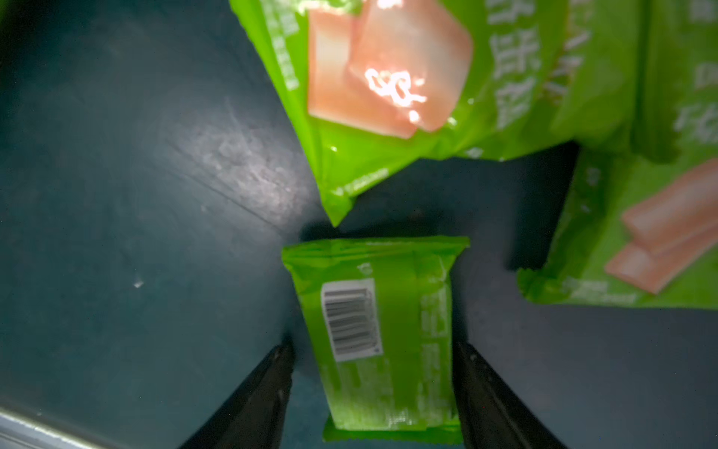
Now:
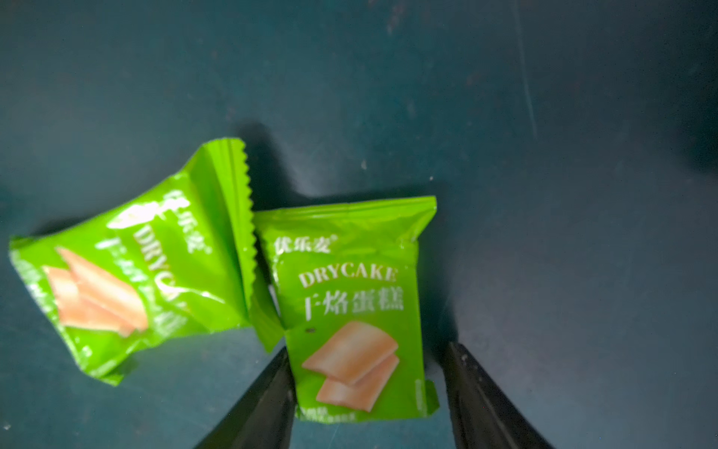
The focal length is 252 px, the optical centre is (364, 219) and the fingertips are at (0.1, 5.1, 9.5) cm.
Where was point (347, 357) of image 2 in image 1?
[675, 214]
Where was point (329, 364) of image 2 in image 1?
[647, 221]
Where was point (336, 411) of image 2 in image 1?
[618, 288]
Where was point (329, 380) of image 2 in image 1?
[632, 244]
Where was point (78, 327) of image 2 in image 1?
[331, 121]
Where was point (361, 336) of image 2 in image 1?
[710, 186]
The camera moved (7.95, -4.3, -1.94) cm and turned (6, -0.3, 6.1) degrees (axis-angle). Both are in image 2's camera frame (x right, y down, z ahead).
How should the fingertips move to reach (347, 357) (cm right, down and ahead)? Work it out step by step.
Same point in image 1: (675, 214)
Lens distortion: small
Corrected for the turn = (675, 214) rotated by (-6, 0.3, -6.1) degrees = (676, 207)
Disparity in x = 676 - 347 = 329 px
Pixels from centre = 676 - 364 = 312 px
Depth = (focal length × move right - pixels from centre × move ahead) / disparity = (252 × 7.95 - 312 × (-1.94)) / 329 = (2003.4 - (-605.28)) / 329 = 2608.68 / 329 = 7.9 cm
Right of the camera ≈ -0.5 cm
Down from the camera ≈ 4.0 cm
Offset = (right, down, depth) - fingertips = (-0.5, 4.0, 7.9) - (0.1, 5.1, 9.5) = (-0.6, -1.1, -1.6) cm
Between the fingers? maybe
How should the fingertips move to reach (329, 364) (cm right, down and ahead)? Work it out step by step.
Same point in image 1: (647, 221)
Lens distortion: small
Corrected for the turn = (647, 221) rotated by (-6, 0.3, -6.1) degrees = (650, 217)
Disparity in x = 650 - 329 = 321 px
Pixels from centre = 650 - 364 = 286 px
Depth = (focal length × move right - pixels from centre × move ahead) / disparity = (252 × 7.95 - 286 × (-1.94)) / 321 = (2003.4 - (-554.84)) / 321 = 2558.24 / 321 = 8.0 cm
Right of the camera ≈ -1.1 cm
Down from the camera ≈ 4.3 cm
Offset = (right, down, depth) - fingertips = (-1.1, 4.3, 8.0) - (0.1, 5.1, 9.5) = (-1.2, -0.8, -1.5) cm
Between the fingers? maybe
